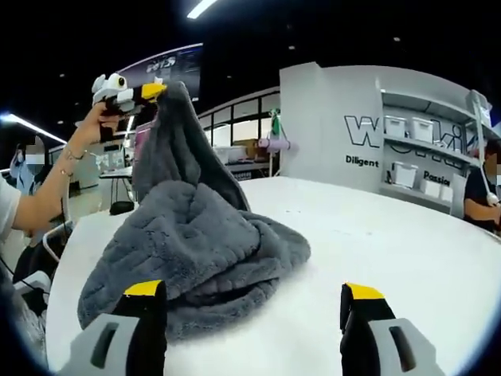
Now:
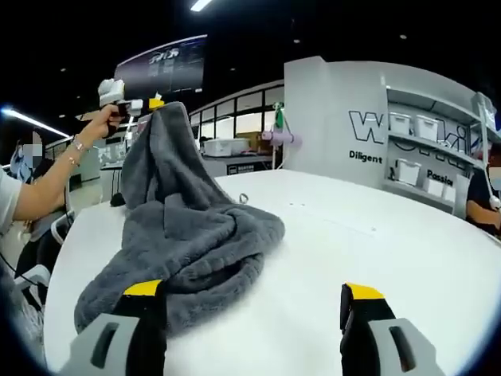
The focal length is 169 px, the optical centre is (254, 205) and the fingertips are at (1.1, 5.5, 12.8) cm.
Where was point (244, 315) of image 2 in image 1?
[256, 329]
